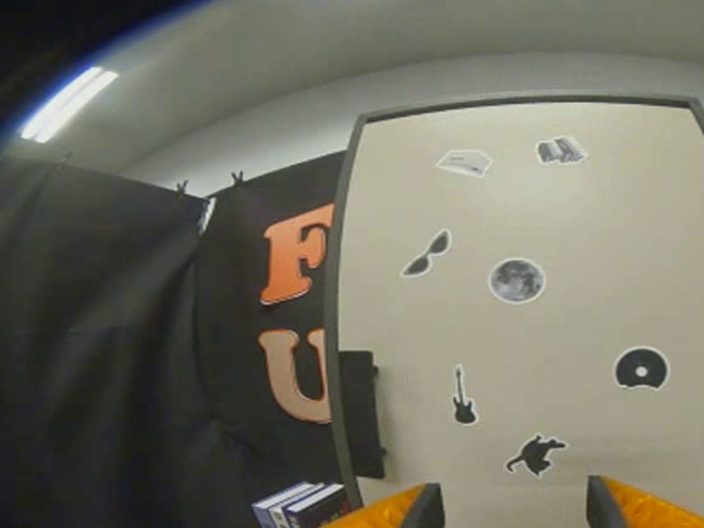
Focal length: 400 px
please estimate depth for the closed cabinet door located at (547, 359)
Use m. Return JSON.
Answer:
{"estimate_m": 0.261}
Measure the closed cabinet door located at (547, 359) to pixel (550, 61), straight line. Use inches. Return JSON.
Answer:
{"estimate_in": 52.7}
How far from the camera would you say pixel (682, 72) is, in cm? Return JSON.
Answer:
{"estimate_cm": 94.8}
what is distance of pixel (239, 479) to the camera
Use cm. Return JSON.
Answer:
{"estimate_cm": 100.3}
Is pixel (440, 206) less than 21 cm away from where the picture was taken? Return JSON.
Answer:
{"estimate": false}
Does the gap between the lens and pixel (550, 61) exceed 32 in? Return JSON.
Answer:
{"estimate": true}
